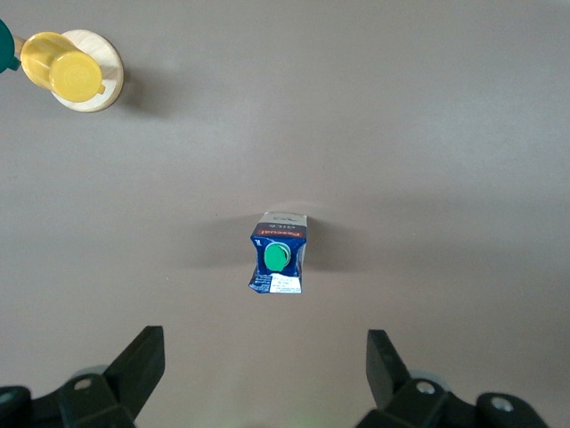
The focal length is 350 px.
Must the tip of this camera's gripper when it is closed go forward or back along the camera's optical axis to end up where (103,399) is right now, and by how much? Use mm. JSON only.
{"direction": "back", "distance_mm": 67}

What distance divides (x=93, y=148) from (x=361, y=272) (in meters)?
0.53

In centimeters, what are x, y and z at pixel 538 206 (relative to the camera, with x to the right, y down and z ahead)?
(44.0, -2.0, 60.0)

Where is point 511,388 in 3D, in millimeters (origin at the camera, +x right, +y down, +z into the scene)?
(433, 329, 662)

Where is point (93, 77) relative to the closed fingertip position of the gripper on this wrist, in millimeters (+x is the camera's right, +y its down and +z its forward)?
(-252, -252, 297)

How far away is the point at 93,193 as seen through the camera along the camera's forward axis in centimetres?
62.4

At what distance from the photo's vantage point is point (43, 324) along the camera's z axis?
672mm

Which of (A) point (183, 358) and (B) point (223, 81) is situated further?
(A) point (183, 358)

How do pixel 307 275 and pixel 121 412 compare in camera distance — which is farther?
pixel 307 275

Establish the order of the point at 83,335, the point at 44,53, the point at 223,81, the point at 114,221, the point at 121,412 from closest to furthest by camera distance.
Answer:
the point at 121,412 → the point at 44,53 → the point at 223,81 → the point at 114,221 → the point at 83,335

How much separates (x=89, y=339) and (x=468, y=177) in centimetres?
77.3

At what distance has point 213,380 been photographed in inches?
26.80

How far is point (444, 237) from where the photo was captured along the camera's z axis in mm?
616

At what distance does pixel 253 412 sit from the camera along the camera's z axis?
0.69 metres

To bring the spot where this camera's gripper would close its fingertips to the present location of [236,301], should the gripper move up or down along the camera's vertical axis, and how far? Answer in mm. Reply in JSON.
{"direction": "down", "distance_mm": 96}

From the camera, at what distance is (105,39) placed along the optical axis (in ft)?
1.90

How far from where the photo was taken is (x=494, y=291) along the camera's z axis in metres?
0.63

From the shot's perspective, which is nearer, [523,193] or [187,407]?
[523,193]

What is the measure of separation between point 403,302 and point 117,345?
56.1 centimetres

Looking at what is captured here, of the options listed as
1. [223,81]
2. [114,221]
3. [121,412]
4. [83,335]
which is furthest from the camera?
[83,335]

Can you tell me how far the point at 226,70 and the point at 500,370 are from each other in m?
0.75

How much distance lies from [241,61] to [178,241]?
335 mm

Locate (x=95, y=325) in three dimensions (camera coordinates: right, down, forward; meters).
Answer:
(-0.375, 0.211, 0.669)

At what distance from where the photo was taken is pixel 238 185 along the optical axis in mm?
613

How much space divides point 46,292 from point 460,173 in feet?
2.62

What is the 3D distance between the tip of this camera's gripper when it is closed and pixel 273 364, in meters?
0.55

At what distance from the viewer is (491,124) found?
1.905 ft
